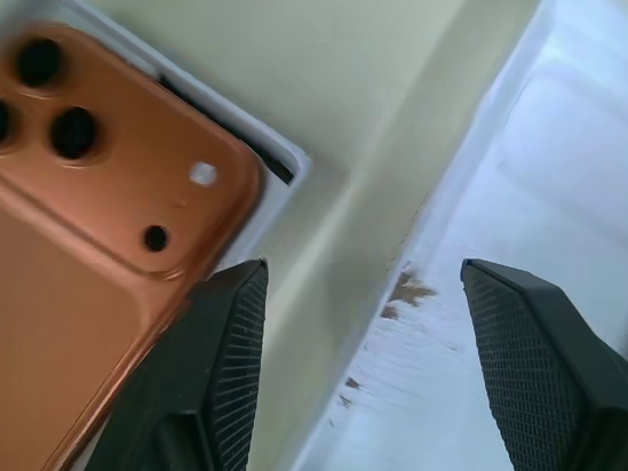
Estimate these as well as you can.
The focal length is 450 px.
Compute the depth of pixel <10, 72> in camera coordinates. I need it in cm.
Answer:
12.4 centimeters.
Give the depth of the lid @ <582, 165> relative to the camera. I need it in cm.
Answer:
15.8 centimeters.
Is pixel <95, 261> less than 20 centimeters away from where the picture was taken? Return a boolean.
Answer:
True
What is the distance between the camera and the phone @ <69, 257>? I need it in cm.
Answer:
12.1 centimeters.
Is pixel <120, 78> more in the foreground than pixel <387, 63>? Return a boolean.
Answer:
True
